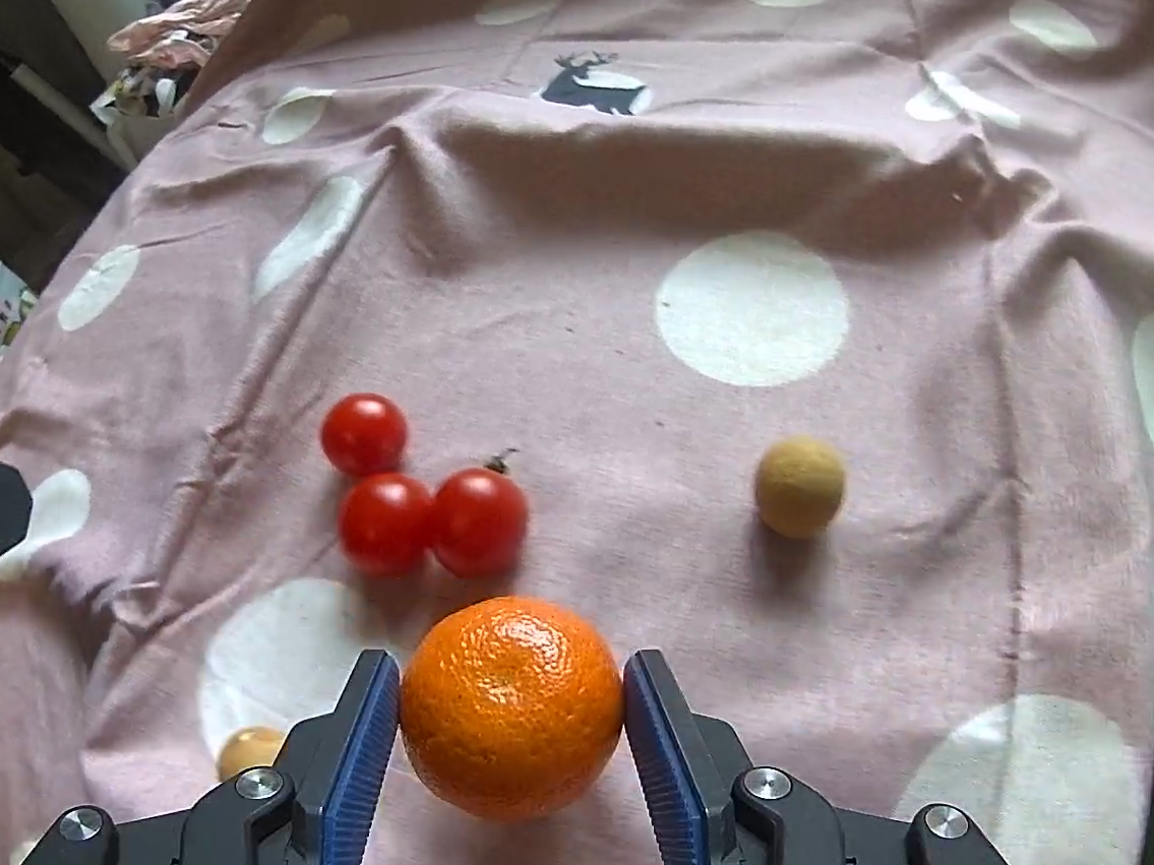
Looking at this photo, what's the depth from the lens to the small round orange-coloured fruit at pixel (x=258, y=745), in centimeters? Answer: About 15.0 cm.
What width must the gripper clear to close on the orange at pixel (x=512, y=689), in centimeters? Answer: About 4.3 cm.
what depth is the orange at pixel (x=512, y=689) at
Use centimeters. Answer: About 11.0 cm.
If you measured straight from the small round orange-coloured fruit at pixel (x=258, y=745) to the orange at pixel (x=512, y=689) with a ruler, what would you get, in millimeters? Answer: About 85 mm.
